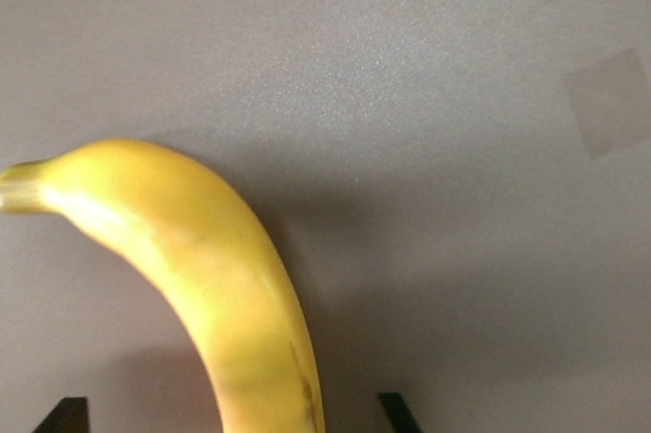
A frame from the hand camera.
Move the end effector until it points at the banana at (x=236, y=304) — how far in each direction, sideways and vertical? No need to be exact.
0 cm right, 4 cm up.
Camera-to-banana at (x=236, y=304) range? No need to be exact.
About 16 cm.
